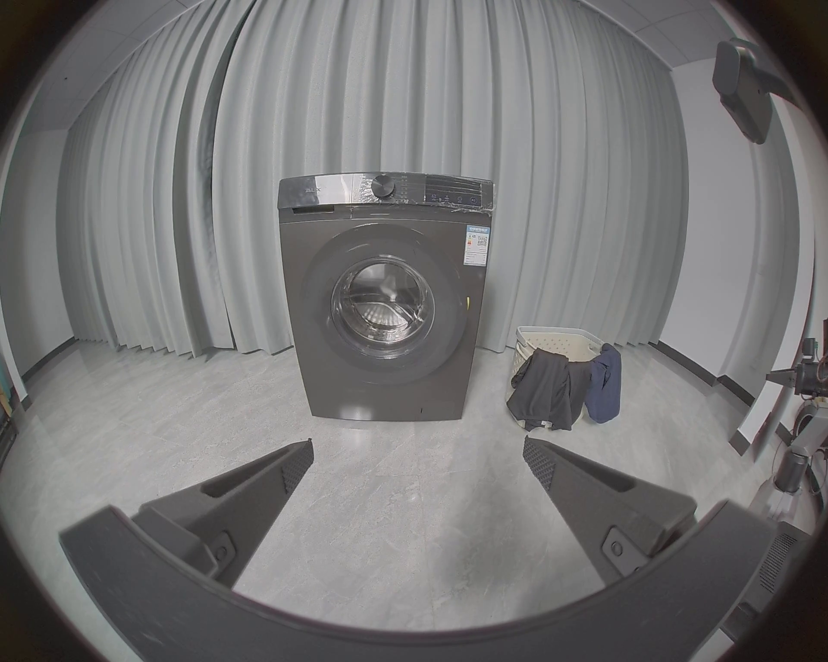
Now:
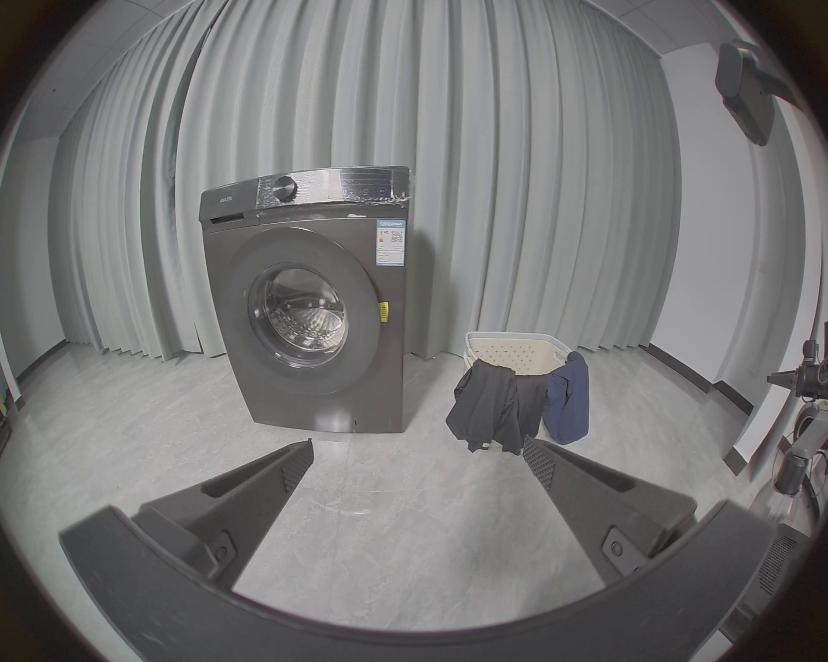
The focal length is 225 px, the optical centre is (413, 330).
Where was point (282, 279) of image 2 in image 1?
[363, 273]
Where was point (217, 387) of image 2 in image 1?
[259, 383]
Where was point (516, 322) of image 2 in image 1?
[544, 320]
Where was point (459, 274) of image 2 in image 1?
[496, 274]
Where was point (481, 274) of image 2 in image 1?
[517, 275]
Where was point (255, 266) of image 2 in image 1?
[346, 259]
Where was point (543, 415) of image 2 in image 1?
[585, 397]
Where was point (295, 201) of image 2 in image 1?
[393, 200]
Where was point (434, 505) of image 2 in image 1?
[503, 480]
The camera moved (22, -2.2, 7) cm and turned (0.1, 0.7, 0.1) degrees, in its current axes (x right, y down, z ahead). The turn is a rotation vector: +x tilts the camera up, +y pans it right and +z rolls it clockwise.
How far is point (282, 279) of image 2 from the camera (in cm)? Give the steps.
Same point in image 1: (363, 273)
Lens distortion: too large to triangulate
Estimated depth ~ 55.5 cm
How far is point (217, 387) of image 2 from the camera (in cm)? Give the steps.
Same point in image 1: (259, 383)
Lens distortion: too large to triangulate
Estimated depth ~ 91.4 cm
